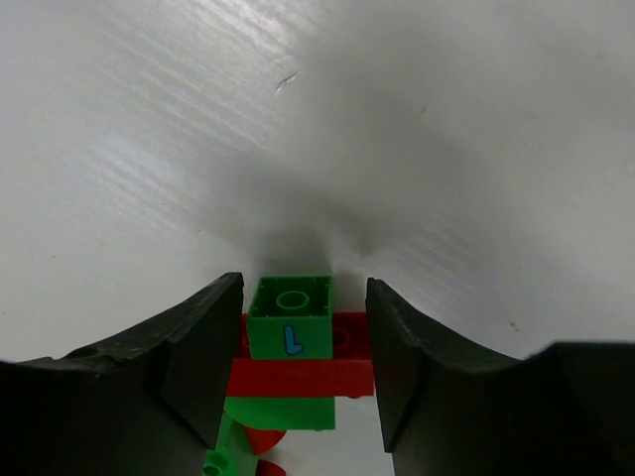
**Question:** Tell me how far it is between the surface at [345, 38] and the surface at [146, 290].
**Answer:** 132 mm

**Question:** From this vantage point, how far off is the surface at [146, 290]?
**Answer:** 174 mm

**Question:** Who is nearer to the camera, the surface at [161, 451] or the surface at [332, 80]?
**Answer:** the surface at [161, 451]

